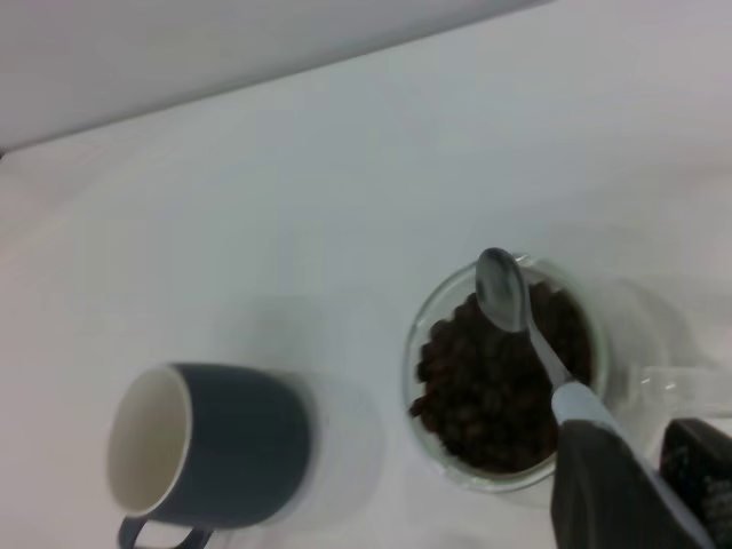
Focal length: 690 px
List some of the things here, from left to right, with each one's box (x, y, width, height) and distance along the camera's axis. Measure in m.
- dark blue mug: [108, 364, 202, 185]; 0.353 m
- glass cup: [403, 255, 208, 237]; 0.289 m
- coffee beans: [409, 283, 182, 191]; 0.270 m

